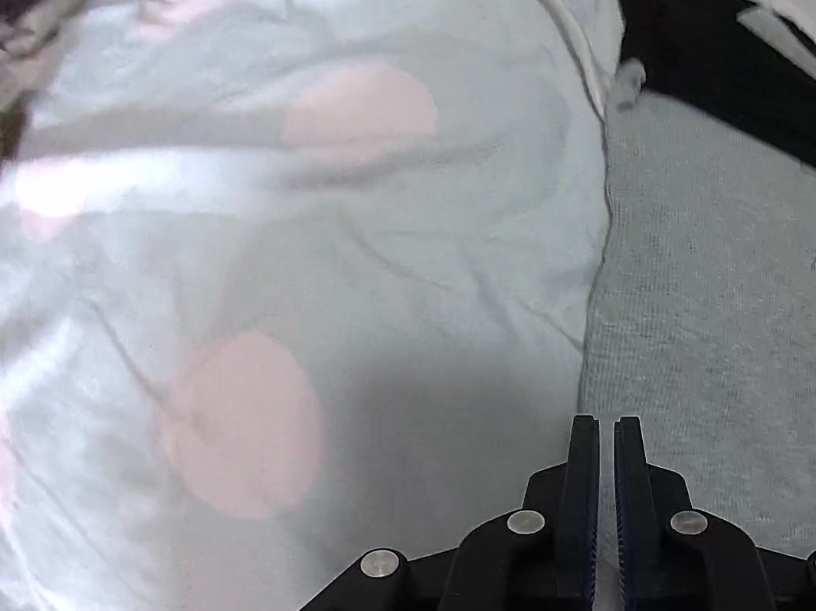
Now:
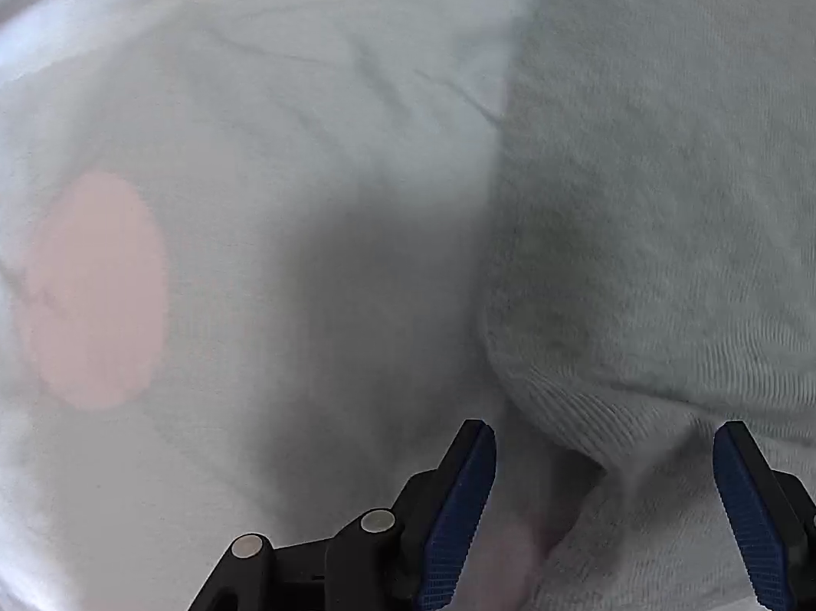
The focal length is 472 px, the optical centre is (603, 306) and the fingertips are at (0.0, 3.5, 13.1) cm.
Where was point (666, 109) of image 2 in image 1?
[697, 337]
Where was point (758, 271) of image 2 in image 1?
[762, 450]
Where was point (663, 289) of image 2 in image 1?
[694, 467]
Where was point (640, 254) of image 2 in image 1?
[678, 443]
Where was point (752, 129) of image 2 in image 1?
[760, 342]
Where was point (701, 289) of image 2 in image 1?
[720, 466]
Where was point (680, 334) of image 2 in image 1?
[705, 498]
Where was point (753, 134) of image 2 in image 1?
[760, 346]
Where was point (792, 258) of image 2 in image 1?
[789, 438]
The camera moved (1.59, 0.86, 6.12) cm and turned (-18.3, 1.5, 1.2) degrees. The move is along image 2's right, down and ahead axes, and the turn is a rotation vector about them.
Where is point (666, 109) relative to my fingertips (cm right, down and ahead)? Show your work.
Same point in image 1: (697, 337)
Lens distortion: too large to triangulate
Estimated depth ≈ 14.1 cm
Right of the camera ≈ 2.0 cm
Down from the camera ≈ -6.3 cm
From the fingertips = (right, down, depth) − fingertips = (2.0, -6.3, 14.1) − (0.0, 3.5, 13.1) = (2.0, -9.8, 1.0) cm
Is that point where the fingertips would close? no
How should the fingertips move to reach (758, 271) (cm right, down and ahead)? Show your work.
Same point in image 1: (762, 450)
Lens distortion: too large to triangulate
Estimated depth ≈ 15.3 cm
Right of the camera ≈ 5.2 cm
Down from the camera ≈ -1.2 cm
From the fingertips = (right, down, depth) − fingertips = (5.2, -1.2, 15.3) − (0.0, 3.5, 13.1) = (5.2, -4.7, 2.2) cm
Is that point where the fingertips would close? no
